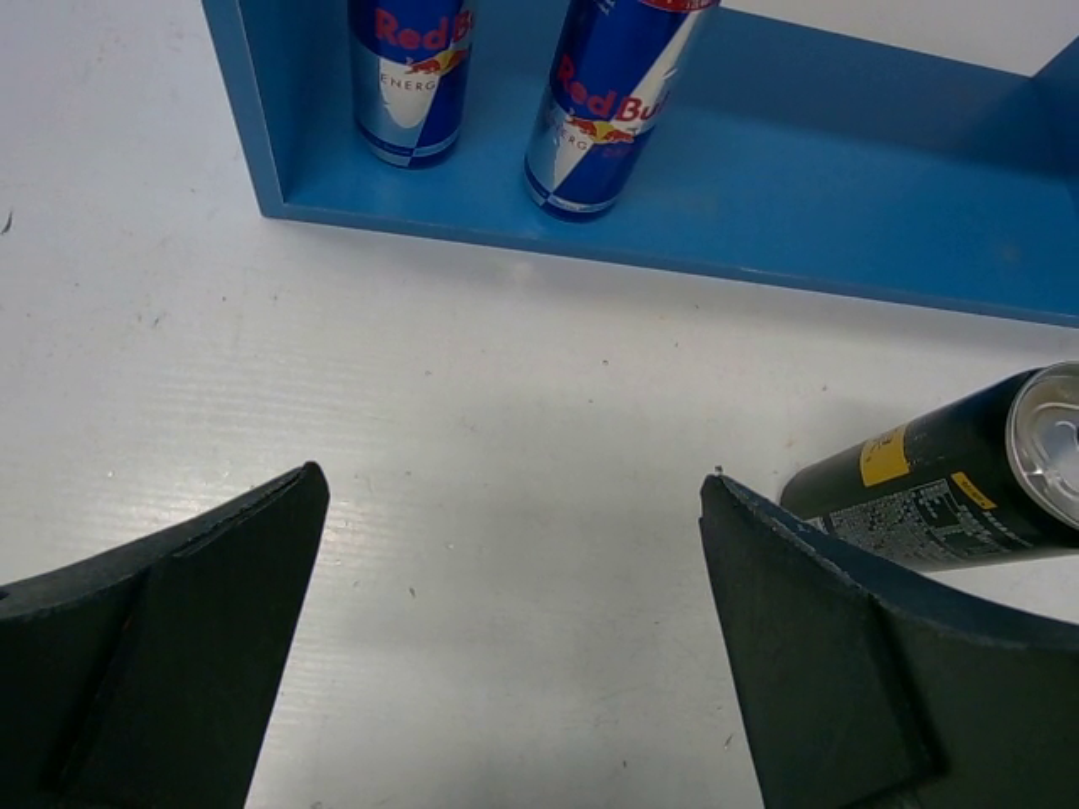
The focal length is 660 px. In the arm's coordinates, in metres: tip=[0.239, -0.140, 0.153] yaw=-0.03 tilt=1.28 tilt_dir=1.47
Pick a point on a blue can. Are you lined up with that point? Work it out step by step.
Blue can: at (410, 42)
Where the gripper would land, going straight down: (439, 574)
Gap right in the picture: about -0.036 m
Gap up in the picture: about 0.191 m
Picture right, in the arm's axes = (cos(yaw), sin(yaw)) = (cos(-0.03), sin(-0.03)) = (1.000, -0.030)
Picture up, in the arm's axes = (-sin(yaw), cos(yaw)) = (0.030, 1.000)
Move = gap right * picture right + gap up * picture up = -0.036 * (1.000, -0.030) + 0.191 * (0.030, 1.000) = (-0.030, 0.192) m
Goal = tip + move = (0.239, -0.140) + (-0.030, 0.192) = (0.209, 0.052) m
Length of the move = sqrt((-0.030)^2 + 0.192^2) = 0.194 m
Lined up (within 0.02 m)? 0.194 >= 0.02, so no
